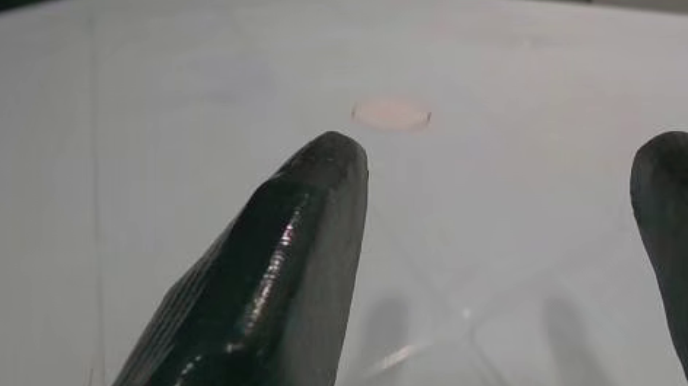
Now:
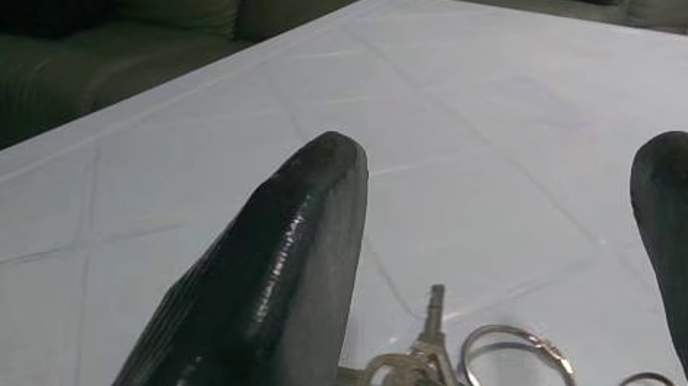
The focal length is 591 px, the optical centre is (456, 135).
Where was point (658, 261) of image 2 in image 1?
on the gripper
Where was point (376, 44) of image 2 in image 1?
[106, 20]
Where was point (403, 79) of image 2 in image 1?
[87, 56]
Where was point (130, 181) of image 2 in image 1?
out of view
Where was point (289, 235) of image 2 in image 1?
on the gripper
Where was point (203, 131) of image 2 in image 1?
out of view
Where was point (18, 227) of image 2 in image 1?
out of view
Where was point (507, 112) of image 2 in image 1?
[179, 87]
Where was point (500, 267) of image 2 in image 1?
out of view
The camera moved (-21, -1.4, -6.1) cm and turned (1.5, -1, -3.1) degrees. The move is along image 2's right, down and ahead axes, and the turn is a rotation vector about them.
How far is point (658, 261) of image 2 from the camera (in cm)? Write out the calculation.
Match in image 1: it moves with the camera, so can't triangulate
Depth by eye ≈ 9.6 cm
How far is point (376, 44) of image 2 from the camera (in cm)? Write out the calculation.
Match in image 1: (106, 20)
Lens distortion: small
Corrected for the turn = (106, 20) rotated by (-1.5, 1, 3.1) degrees = (128, 19)
Shift in x = 128 - 376 = -248 px
Pixels from centre = 128 - 456 = -328 px
Depth = (focal length * move right - pixels from centre * move ahead) / shift = (591 * (-21) - (-328) * (-6.1)) / (-248) = (-12411 - 2000.8) / (-248) = -14411.8 / (-248) = 58.1 cm
